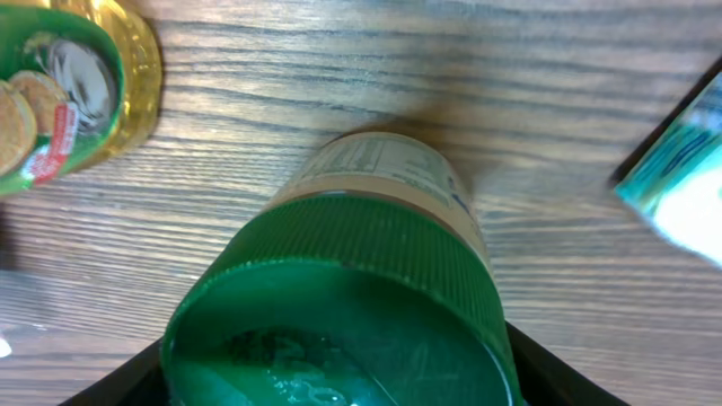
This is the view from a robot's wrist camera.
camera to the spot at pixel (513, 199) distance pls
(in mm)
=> 130 mm
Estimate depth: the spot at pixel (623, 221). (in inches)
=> 5.0 in
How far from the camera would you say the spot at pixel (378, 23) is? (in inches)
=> 4.5 in
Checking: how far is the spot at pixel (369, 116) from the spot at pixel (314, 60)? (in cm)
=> 2.6 cm
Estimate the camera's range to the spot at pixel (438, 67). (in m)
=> 0.117 m
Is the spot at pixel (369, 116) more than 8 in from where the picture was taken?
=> Nope
